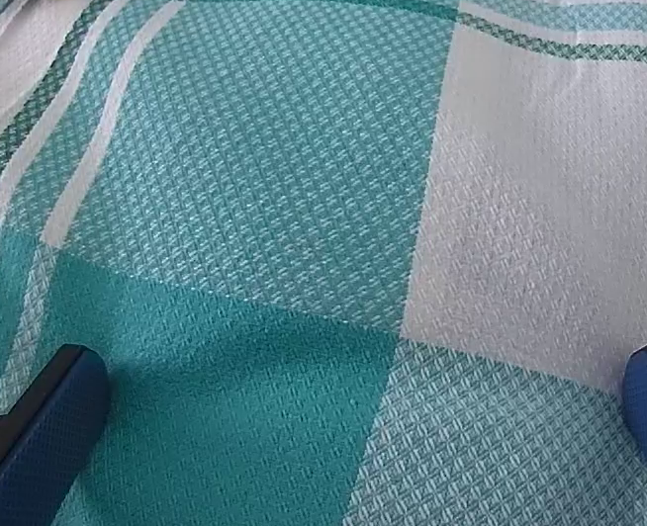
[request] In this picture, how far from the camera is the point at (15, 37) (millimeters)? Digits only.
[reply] 154
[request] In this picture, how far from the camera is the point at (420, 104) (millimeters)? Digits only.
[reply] 125
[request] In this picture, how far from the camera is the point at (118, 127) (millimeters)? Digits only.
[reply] 133
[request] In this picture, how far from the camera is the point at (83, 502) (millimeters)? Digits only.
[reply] 96
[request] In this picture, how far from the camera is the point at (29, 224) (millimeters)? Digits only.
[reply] 122
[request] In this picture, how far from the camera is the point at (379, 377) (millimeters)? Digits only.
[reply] 99
